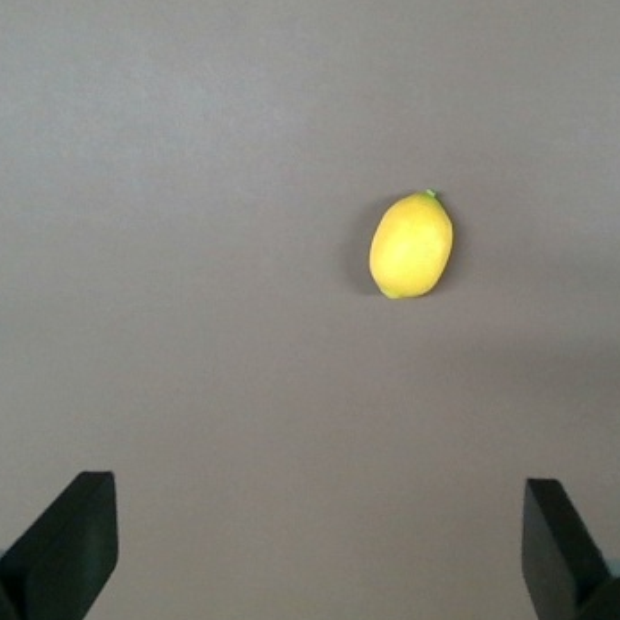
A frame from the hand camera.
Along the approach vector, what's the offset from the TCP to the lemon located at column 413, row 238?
Roughly 38.3 cm ahead of the tips.
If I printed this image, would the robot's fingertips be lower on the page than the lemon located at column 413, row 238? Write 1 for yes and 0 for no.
1.
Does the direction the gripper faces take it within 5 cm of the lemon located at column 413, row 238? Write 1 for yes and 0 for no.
0
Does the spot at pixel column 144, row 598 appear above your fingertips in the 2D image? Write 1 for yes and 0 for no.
0.
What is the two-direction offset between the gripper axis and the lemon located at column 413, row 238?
It's 4.8 cm right and 3.8 cm up.
